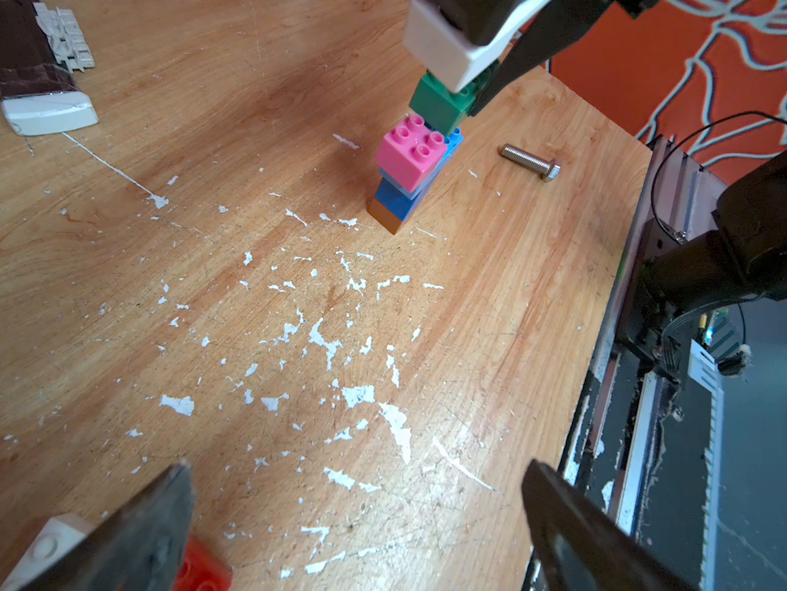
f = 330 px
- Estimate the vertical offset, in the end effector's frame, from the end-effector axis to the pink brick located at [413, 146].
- 2.7 inches up
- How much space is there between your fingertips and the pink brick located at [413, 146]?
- 7.0 inches
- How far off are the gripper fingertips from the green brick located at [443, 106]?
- 7.5 inches
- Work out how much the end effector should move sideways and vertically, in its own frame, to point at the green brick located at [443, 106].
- 2.1 inches right, 3.5 inches up
